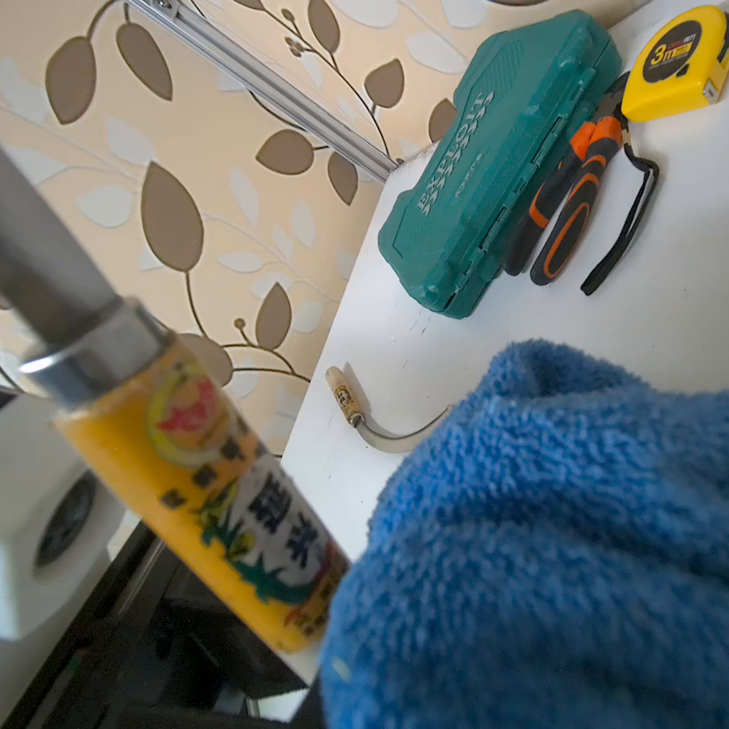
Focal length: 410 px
- With the picture turned half a revolution, where would the gripper lie relative to the yellow tape measure, right or left?
- Right
- Starting from the centre of the picture, which direction leads toward the yellow tape measure, right or left?
- Right
